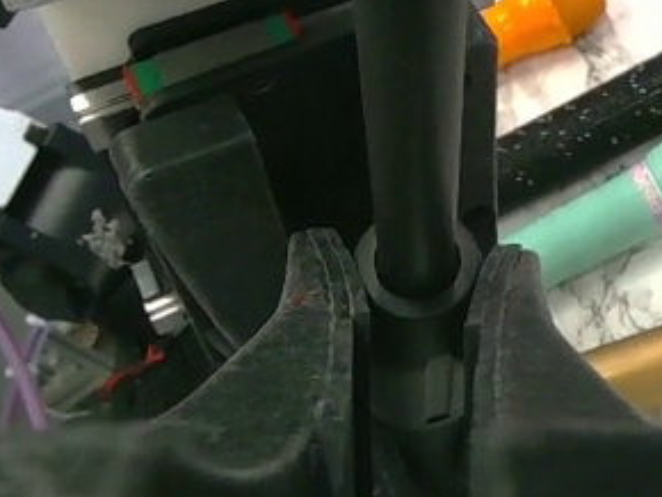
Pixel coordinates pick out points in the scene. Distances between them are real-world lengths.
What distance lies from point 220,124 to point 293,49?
19mm

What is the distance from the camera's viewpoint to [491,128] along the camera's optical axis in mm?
165

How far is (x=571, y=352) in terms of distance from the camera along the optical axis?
95mm

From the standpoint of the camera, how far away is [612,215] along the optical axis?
1.371 feet

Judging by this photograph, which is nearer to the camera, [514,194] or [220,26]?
[220,26]

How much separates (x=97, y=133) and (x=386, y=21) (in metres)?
0.09

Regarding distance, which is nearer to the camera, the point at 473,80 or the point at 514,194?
the point at 473,80

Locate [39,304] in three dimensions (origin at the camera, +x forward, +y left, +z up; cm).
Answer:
(49.9, 14.8, -2.7)

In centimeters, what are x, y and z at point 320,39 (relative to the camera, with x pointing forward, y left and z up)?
(15.3, 0.2, 3.6)

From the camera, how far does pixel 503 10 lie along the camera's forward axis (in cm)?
51.5

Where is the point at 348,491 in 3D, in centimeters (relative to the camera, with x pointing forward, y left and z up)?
(8.3, -0.2, -2.1)

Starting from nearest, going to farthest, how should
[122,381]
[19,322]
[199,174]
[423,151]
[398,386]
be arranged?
1. [423,151]
2. [398,386]
3. [199,174]
4. [122,381]
5. [19,322]

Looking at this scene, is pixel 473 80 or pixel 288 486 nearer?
pixel 288 486

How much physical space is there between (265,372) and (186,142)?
0.202 feet

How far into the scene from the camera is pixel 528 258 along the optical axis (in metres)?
0.13

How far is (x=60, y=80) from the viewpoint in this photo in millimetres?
781

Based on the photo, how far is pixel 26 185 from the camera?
463mm

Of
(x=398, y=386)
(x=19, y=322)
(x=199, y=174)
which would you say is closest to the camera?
(x=398, y=386)

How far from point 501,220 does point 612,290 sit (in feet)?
0.26

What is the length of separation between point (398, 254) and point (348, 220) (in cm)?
8.1

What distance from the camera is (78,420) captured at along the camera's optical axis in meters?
0.57

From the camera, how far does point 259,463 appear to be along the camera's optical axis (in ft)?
0.21
